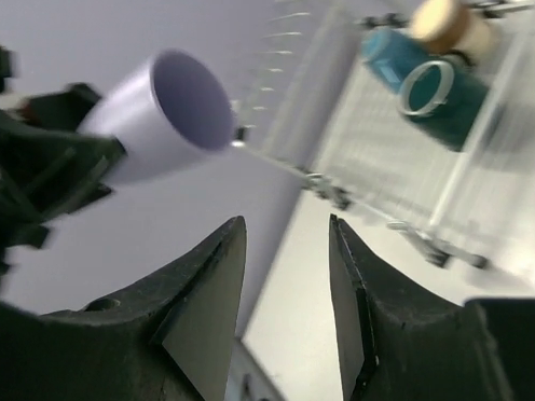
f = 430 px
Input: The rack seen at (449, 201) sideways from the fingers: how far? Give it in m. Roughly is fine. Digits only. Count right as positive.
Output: 0.16
